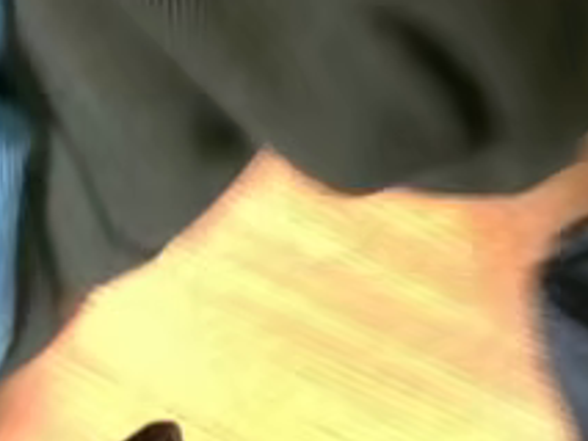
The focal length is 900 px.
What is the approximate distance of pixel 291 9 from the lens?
0.10 metres

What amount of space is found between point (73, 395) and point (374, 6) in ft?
0.58

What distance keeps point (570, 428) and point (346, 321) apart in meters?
0.05

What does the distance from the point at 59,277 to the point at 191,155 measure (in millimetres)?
60

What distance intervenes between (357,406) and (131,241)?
0.07 m

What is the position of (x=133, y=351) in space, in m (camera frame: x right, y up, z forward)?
(-0.036, -0.030, 0.223)

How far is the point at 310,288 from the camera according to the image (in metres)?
0.19

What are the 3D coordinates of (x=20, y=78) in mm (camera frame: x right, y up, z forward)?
(-39, 21, 139)

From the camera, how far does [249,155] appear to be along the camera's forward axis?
0.15 metres

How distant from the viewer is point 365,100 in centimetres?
10.0

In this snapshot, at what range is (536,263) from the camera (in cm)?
16.5

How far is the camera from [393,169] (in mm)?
105

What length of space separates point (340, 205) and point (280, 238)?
0.057 ft

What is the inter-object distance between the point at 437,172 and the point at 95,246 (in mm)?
86

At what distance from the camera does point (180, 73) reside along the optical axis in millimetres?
120

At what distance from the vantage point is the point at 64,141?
0.494 feet

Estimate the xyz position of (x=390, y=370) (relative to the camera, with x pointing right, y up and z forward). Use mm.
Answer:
(22, -33, 201)

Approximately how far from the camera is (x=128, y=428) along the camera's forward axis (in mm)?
250
